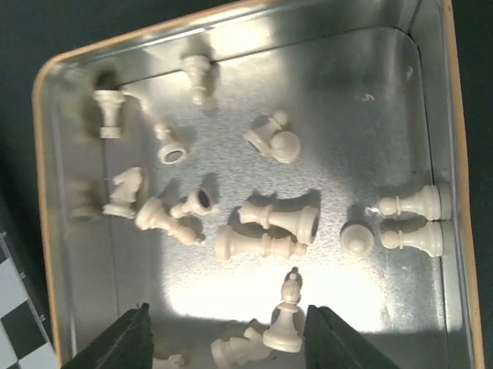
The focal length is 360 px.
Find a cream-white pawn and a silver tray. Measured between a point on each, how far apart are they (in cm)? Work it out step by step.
Cream-white pawn: at (426, 239), depth ≈ 15.4 cm
Silver tray: at (355, 58), depth ≈ 17.5 cm
Gap in the image plane ≈ 9.0 cm
Depth gap = 17.5 - 15.4 = 2.1 cm
Straight-line distance = √(gap in the image plane² + depth gap²) = √(9.0² + 2.1²) = 9.2 cm
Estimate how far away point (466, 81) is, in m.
0.163
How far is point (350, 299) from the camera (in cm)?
17.7
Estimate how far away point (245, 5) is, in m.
0.144
